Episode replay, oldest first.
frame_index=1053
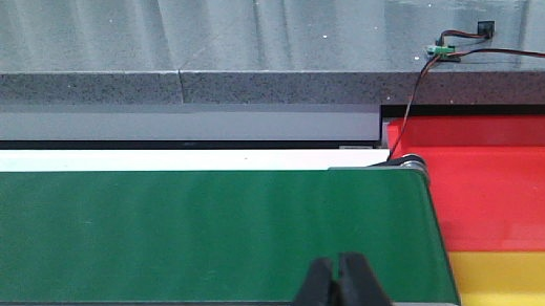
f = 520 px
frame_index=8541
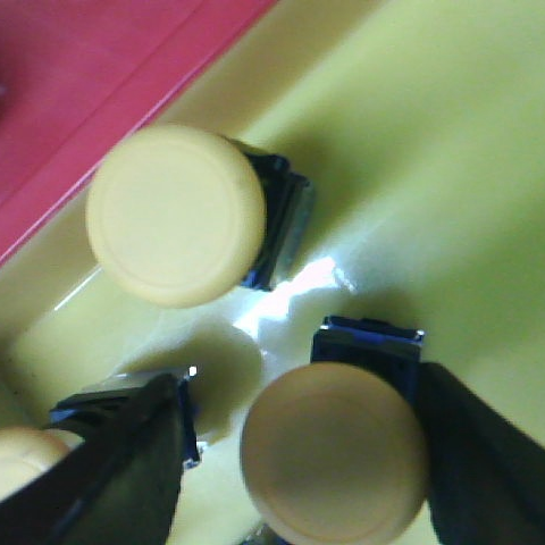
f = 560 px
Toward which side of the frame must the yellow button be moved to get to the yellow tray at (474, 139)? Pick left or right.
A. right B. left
A
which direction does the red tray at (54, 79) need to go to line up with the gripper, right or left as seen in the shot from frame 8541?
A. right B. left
A
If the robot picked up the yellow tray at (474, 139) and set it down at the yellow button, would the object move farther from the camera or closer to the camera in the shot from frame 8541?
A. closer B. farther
A
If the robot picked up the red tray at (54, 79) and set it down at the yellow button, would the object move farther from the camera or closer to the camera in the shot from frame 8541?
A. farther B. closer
B
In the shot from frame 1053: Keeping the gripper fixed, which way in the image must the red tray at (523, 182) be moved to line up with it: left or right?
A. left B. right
A
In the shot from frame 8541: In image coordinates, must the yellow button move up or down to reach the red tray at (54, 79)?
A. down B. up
B
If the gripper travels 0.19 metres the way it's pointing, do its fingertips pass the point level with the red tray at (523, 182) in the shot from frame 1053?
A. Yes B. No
B
